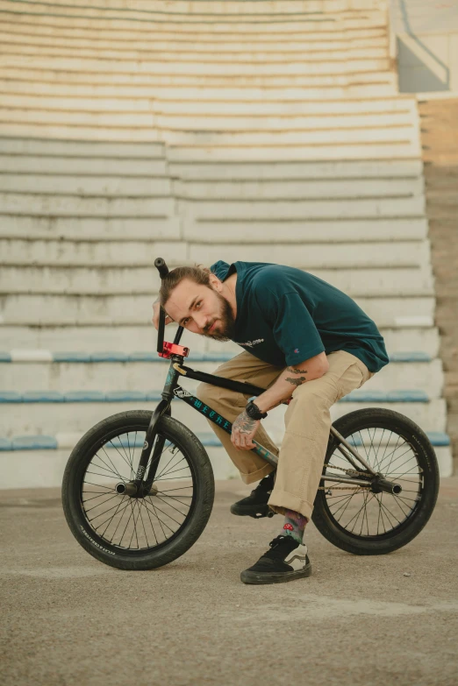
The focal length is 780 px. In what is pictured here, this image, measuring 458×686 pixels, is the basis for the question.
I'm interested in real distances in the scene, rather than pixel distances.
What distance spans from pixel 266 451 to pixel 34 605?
3.09 ft

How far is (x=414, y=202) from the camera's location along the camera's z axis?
22.5 ft

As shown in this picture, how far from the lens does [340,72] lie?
29.3 ft

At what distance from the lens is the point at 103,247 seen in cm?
617

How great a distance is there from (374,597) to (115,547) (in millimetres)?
922

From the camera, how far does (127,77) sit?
8.88 metres

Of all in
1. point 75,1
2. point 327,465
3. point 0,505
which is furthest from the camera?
point 75,1

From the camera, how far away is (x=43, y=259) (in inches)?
235

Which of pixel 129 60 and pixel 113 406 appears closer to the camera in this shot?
pixel 113 406

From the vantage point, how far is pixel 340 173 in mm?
7258

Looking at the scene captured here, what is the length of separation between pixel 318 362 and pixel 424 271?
3.87 m

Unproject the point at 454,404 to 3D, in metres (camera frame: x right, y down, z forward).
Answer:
(1.53, 0.42, 5.29)

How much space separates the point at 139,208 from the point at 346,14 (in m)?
4.85

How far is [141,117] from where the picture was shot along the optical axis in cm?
815

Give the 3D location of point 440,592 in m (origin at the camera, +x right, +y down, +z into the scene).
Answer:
(0.63, 0.74, 2.32)

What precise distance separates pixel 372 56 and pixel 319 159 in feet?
7.92

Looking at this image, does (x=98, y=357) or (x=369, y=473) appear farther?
(x=98, y=357)

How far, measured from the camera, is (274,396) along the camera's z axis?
2584 mm

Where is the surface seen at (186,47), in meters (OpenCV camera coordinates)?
(-0.51, -3.56, 9.40)

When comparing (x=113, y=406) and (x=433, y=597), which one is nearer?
(x=433, y=597)

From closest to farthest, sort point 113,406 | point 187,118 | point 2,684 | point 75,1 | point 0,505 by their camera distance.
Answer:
point 2,684
point 0,505
point 113,406
point 187,118
point 75,1

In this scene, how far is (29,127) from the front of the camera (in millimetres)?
7742

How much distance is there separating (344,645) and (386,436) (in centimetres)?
310
